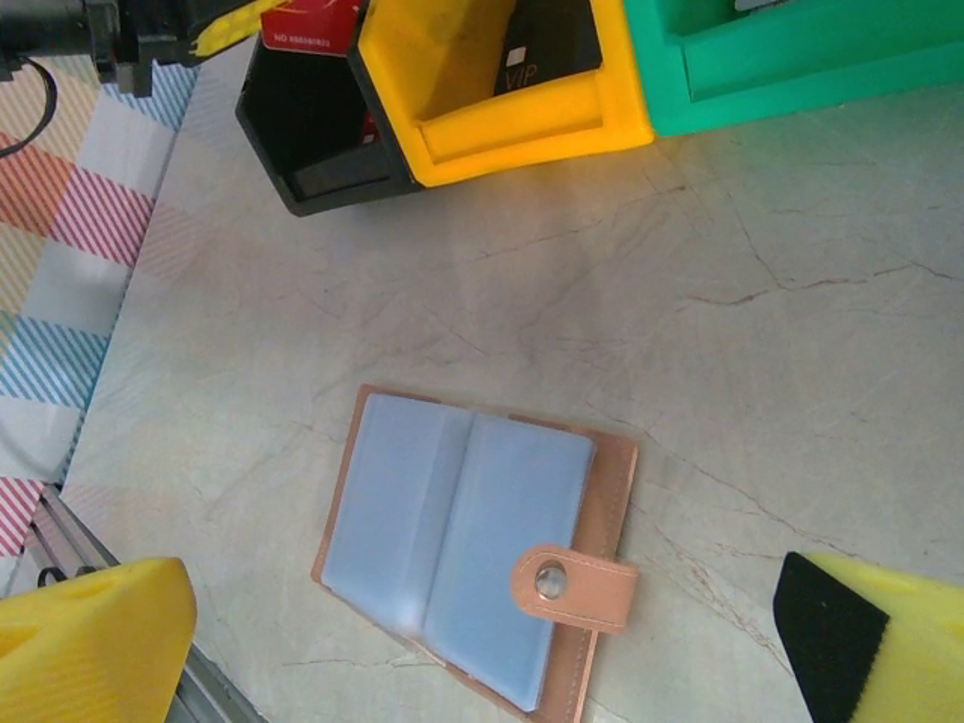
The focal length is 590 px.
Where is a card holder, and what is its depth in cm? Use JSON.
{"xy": [460, 503], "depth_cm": 24.2}
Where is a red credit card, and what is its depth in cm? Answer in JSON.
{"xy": [303, 26], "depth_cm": 28.5}
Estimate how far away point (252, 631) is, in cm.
33.4
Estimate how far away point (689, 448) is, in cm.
19.8
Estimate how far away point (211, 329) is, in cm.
47.5
